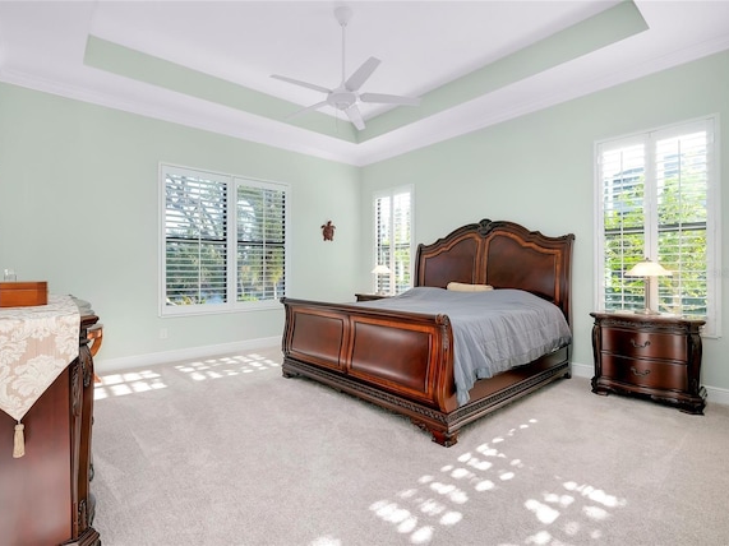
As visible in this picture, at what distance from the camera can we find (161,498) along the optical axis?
73.5 inches

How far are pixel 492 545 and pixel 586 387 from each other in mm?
2648

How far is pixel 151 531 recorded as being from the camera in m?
1.63

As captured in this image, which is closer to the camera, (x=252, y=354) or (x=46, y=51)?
(x=46, y=51)

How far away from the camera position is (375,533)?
1.66 metres

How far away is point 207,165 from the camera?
494 cm

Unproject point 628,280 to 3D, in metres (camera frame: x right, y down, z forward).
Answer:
(2.48, 0.07, 3.83)

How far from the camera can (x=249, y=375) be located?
4.04m

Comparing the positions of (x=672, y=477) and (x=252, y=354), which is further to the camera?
(x=252, y=354)

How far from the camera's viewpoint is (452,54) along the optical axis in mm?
4139

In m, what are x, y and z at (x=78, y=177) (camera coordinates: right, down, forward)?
(-3.01, -1.00, 4.03)

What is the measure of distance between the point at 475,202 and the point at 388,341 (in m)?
2.79

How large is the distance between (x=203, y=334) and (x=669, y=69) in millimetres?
5568

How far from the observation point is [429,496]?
1939 millimetres

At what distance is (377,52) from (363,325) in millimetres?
2840

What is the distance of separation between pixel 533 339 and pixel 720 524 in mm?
1721

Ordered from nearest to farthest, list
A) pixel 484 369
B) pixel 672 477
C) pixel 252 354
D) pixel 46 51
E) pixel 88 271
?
pixel 672 477, pixel 484 369, pixel 46 51, pixel 88 271, pixel 252 354

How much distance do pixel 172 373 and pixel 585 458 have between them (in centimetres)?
373

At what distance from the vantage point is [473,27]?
12.1ft

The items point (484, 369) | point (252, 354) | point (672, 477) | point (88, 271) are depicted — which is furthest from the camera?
point (252, 354)

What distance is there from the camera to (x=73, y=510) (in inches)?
55.1

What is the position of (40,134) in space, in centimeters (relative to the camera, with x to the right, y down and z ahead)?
(-324, -138, 381)

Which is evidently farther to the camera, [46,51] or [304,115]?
[304,115]
